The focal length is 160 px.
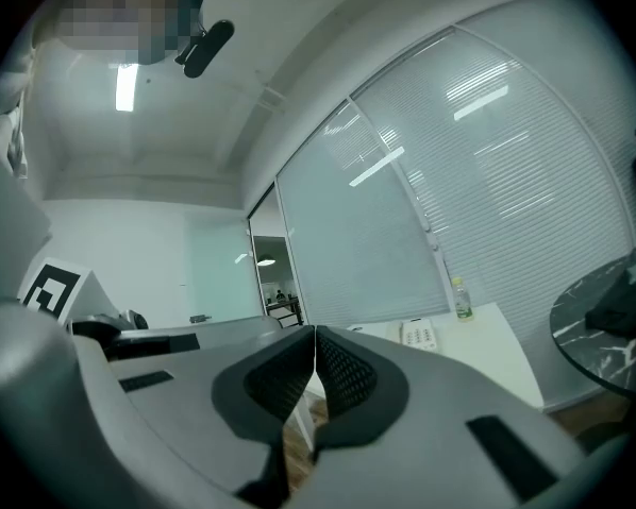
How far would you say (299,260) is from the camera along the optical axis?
1311mm

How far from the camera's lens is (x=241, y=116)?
147.9 centimetres

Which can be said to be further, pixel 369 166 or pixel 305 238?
pixel 305 238

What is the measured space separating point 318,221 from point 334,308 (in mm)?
631

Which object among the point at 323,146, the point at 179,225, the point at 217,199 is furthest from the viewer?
the point at 217,199

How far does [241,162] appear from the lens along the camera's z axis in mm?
2260

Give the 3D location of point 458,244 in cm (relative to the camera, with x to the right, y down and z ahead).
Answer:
(61.8, -3.7, 57.0)

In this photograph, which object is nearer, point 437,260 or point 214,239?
point 437,260

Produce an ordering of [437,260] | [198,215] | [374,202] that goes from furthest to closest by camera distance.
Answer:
[198,215] → [374,202] → [437,260]

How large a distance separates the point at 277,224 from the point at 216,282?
1317mm

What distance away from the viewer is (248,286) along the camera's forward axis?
1844 millimetres

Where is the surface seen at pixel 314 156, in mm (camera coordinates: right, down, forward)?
(-30, -789, 1167)

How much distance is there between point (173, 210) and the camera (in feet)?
4.998

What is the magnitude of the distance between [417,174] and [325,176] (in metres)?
0.632

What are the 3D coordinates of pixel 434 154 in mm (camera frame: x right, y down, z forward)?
(566, -480, 595)

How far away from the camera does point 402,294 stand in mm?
765

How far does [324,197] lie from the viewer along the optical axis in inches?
43.63

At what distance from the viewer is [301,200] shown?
1.283m

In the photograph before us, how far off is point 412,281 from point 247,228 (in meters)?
2.036

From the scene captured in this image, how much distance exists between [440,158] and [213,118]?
2.476m

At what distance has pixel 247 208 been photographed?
204.9 cm

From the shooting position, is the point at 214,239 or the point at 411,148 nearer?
the point at 411,148

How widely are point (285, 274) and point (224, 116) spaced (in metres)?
2.706
